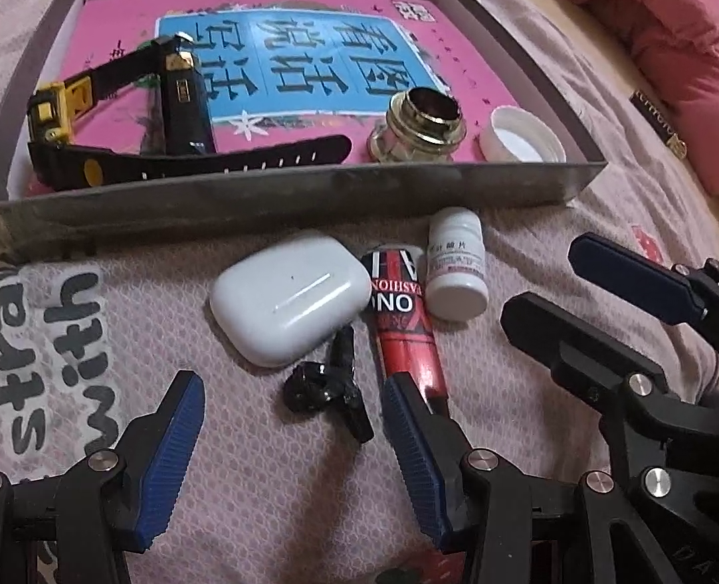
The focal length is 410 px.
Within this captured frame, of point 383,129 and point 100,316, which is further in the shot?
point 383,129

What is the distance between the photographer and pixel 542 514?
0.232ft

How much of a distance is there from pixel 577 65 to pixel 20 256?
45.7cm

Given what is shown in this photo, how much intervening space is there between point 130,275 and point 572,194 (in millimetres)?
235

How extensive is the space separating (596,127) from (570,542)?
0.342 meters

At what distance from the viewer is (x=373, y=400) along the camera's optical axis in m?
0.150

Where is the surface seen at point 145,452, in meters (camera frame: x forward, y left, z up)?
(0.076, 0.045, -0.036)

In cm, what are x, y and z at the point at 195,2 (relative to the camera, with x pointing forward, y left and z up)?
(21.3, 10.5, 19.9)

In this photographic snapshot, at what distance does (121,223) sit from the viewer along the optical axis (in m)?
0.129

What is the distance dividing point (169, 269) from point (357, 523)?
0.120m

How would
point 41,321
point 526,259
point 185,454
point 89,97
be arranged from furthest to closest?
point 526,259
point 89,97
point 41,321
point 185,454

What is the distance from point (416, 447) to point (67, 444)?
0.374ft

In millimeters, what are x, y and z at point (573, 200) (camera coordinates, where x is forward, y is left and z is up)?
(230, -137, 55)

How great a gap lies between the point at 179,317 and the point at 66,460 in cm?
6.9

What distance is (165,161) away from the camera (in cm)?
12.4

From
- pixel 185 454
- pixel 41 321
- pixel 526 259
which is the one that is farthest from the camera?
pixel 526 259

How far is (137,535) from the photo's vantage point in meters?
0.058

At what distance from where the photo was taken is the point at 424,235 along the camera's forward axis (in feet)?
0.617

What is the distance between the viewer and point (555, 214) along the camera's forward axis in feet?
0.722

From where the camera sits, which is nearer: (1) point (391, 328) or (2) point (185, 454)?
(2) point (185, 454)

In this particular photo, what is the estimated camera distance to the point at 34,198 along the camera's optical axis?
101 millimetres

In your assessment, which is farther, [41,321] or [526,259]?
[526,259]

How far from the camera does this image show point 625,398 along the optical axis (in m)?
0.085
